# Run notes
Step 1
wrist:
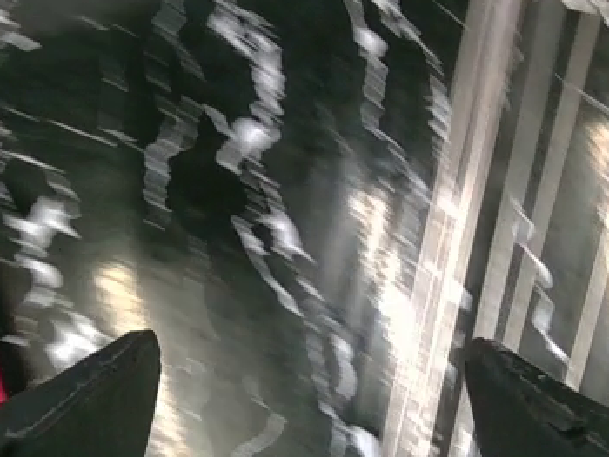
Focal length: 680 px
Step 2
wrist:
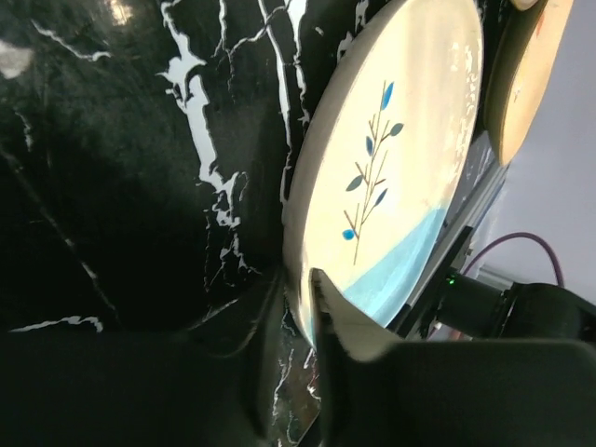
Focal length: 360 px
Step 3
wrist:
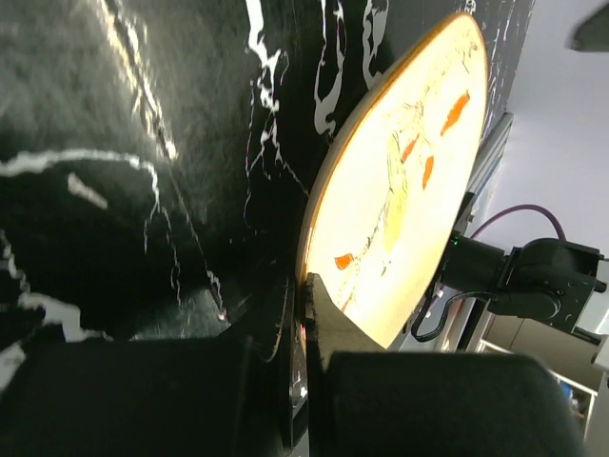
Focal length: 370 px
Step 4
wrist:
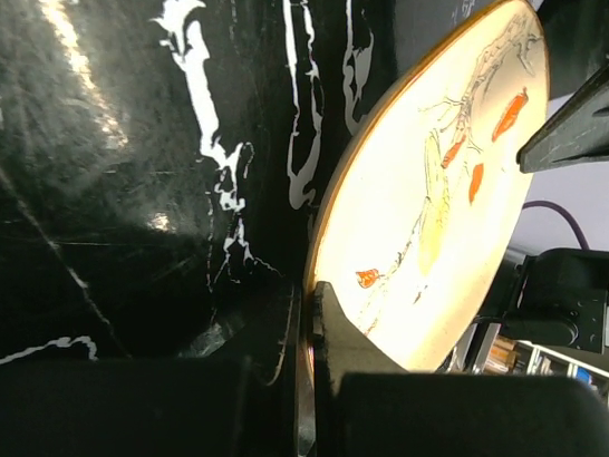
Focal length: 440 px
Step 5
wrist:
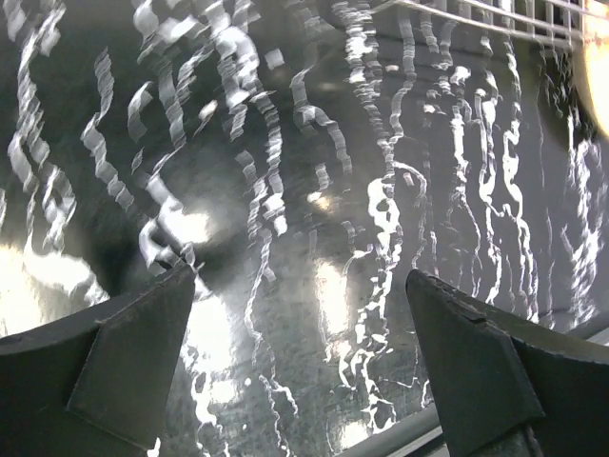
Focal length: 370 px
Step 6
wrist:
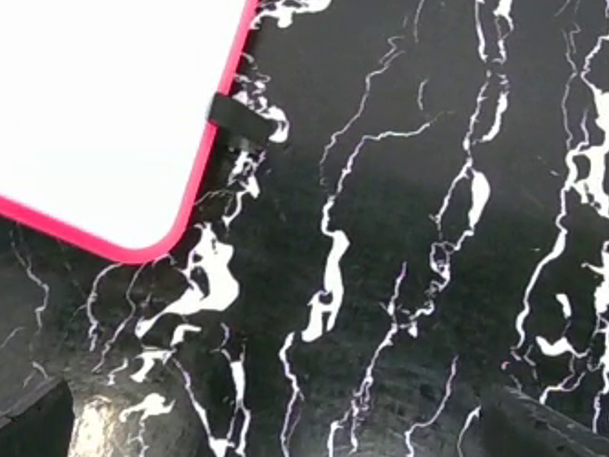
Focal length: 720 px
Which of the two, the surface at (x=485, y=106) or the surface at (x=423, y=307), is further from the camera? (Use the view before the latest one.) the surface at (x=485, y=106)
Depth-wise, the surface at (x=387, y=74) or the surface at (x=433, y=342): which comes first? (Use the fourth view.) the surface at (x=387, y=74)
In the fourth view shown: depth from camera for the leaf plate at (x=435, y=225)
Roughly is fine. 23 centimetres
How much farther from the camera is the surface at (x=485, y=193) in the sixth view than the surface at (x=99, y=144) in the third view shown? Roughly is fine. 26 centimetres
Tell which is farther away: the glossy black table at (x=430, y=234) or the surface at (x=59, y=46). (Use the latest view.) the glossy black table at (x=430, y=234)
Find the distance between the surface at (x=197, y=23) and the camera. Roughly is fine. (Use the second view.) 9 centimetres
